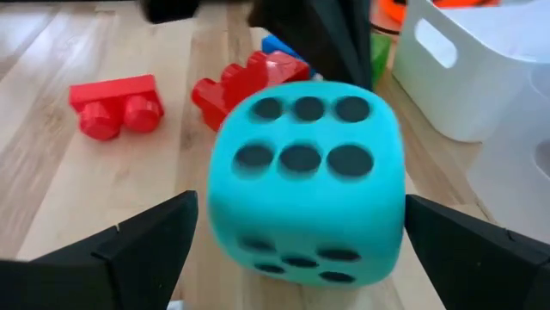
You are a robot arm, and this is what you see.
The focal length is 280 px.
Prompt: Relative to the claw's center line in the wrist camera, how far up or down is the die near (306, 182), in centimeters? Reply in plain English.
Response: In the tool frame, the die near (306, 182)'s up/down displacement from the approach line is 1.1 centimeters up.

